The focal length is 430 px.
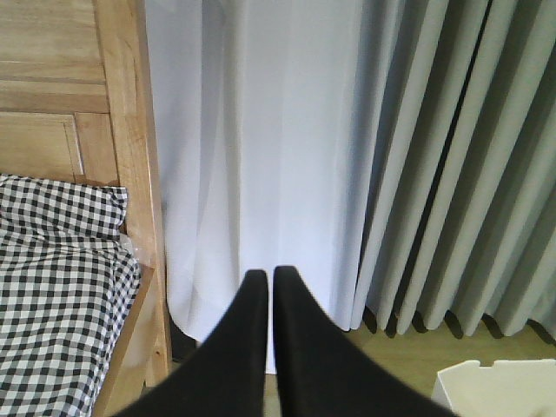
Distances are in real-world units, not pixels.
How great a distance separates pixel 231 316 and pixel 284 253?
0.92 m

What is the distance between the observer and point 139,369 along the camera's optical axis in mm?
845

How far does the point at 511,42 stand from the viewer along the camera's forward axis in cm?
95.5

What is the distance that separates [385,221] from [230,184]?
0.45 m

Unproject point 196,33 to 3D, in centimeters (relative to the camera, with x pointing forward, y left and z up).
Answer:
(84.5, 14.1, 30.9)

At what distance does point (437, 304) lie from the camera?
1.27 m

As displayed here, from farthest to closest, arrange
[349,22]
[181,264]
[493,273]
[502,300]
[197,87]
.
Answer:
[502,300] > [493,273] > [181,264] > [197,87] > [349,22]

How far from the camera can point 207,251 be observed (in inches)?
38.91

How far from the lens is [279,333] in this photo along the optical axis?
10.0 centimetres

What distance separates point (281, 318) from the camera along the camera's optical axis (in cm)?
9.7

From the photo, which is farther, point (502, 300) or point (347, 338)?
point (502, 300)

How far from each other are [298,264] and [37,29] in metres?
0.70

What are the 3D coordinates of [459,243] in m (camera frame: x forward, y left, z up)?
(1.164, -0.510, -0.140)

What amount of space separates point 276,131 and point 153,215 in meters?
0.30

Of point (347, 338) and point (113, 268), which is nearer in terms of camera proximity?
point (347, 338)

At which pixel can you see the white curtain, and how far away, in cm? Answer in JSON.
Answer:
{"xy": [261, 130], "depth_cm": 87.3}

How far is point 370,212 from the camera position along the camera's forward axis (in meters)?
1.12

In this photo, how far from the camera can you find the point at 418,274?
1194mm
